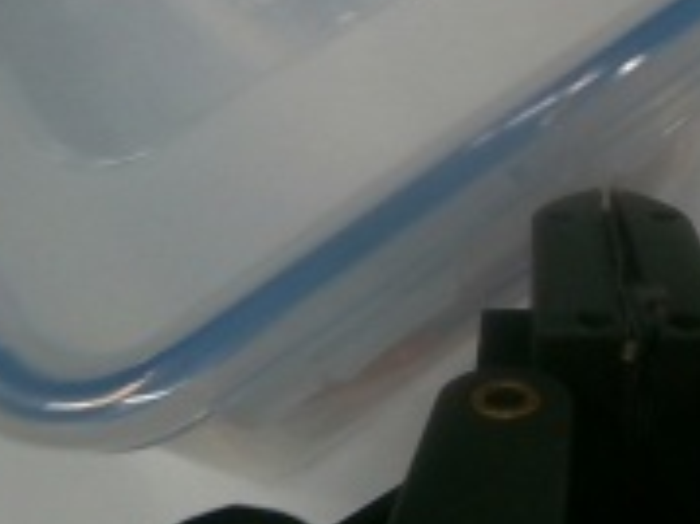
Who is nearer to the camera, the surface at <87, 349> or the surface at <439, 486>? surface at <439, 486>
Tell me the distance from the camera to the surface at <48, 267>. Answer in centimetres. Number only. 17.7
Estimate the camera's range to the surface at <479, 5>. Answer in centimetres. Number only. 18.4
